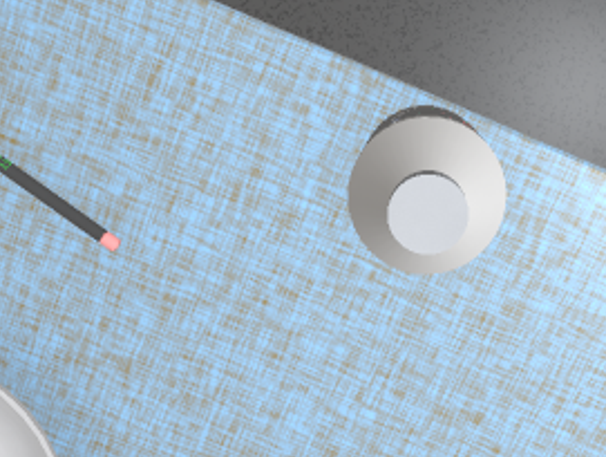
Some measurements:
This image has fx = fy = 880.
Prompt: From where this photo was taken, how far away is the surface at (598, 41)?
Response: 134 centimeters

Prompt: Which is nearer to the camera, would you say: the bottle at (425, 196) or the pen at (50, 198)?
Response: the bottle

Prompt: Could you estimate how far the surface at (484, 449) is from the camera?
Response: 49 centimeters

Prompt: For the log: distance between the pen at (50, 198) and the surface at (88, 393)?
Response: 11 centimeters

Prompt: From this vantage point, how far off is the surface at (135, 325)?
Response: 50 centimeters

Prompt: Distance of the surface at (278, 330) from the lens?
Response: 49 centimeters

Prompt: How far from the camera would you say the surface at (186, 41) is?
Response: 47 centimeters

